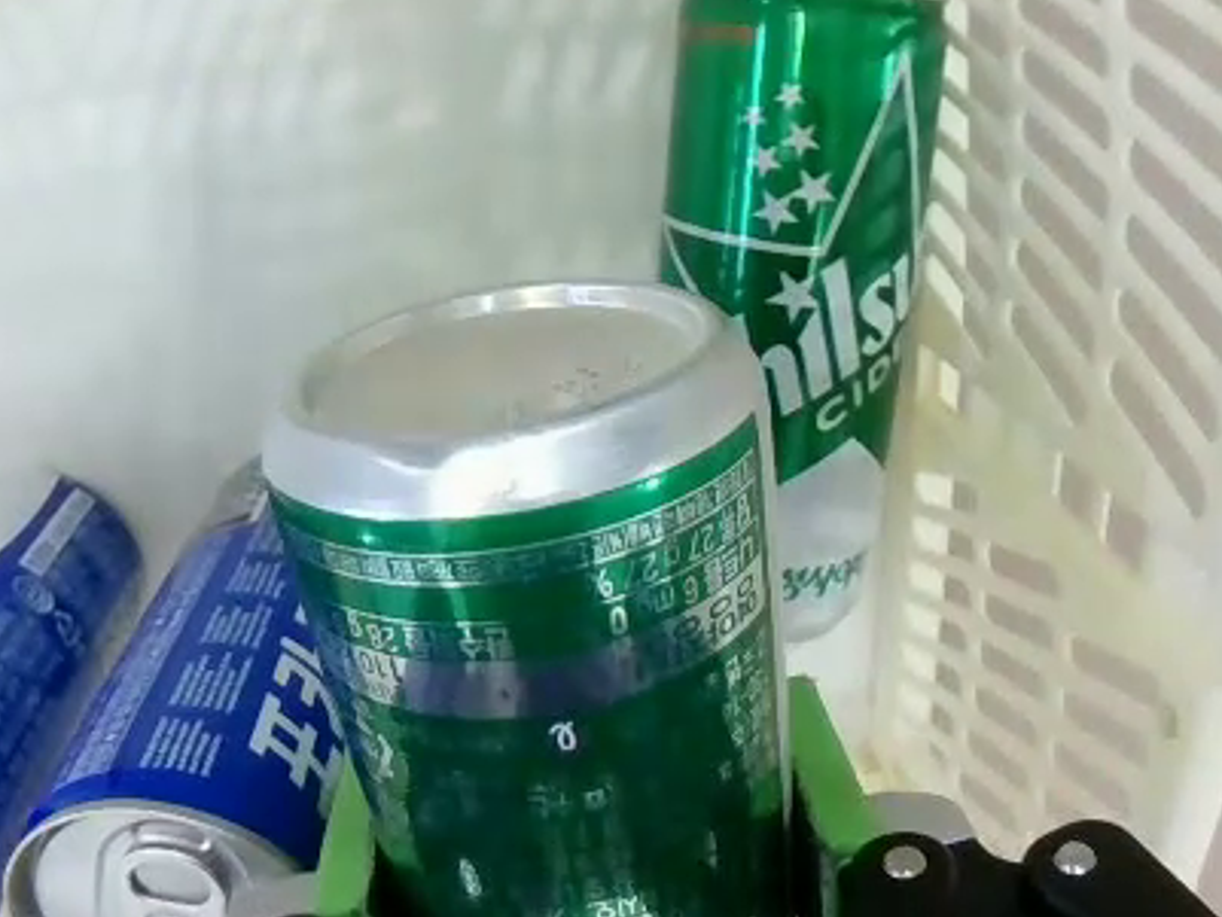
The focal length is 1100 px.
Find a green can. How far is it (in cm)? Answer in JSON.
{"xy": [559, 699], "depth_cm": 9.8}
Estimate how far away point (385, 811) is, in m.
0.112
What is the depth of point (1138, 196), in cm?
14.7
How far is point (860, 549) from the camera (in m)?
0.218
